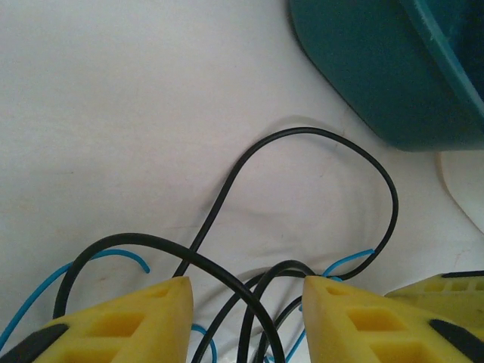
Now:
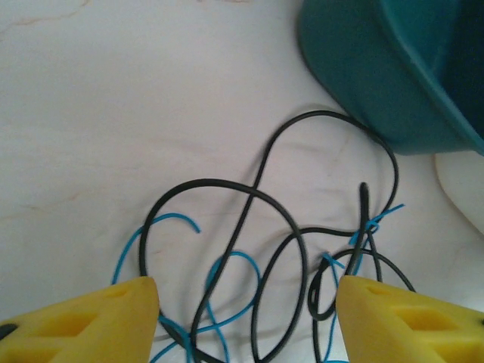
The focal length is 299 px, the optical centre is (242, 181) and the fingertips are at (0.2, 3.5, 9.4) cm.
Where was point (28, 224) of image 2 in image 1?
out of view
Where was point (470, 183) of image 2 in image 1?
[478, 184]
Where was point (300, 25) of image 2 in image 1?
[291, 2]
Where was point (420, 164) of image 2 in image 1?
[422, 161]
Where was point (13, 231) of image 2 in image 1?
out of view
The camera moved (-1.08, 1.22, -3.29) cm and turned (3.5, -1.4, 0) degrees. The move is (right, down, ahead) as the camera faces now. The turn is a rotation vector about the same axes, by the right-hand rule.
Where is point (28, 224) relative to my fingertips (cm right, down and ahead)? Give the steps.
Match in image 1: out of view, so can't triangulate
Depth ≈ 11.1 cm
Right of the camera ≈ -8.1 cm
Down from the camera ≈ 1.6 cm
Offset = (right, down, depth) - fingertips = (-8.1, 1.6, 11.1) - (0.2, 3.5, 9.4) = (-8.3, -1.9, 1.7) cm
Is that point where the fingertips would close? no
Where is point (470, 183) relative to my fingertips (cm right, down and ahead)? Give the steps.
Match in image 1: (478, 184)
Lens distortion: small
Corrected for the turn = (478, 184) rotated by (-3.5, 1.4, 0) degrees = (491, 203)
Shift in x = 491 - 470 = 21 px
Pixels from centre = 491 - 242 = 249 px
Depth = (focal length × move right - pixels from centre × move ahead) / shift = (299 × (-1.08) - 249 × (-3.29)) / 21 = (-322.92 - (-819.21)) / 21 = 496.29 / 21 = 23.6 cm
Right of the camera ≈ 18.3 cm
Down from the camera ≈ 0.2 cm
Offset = (right, down, depth) - fingertips = (18.3, 0.2, 23.6) - (0.2, 3.5, 9.4) = (18.1, -3.3, 14.2) cm
Is that point where the fingertips would close? no
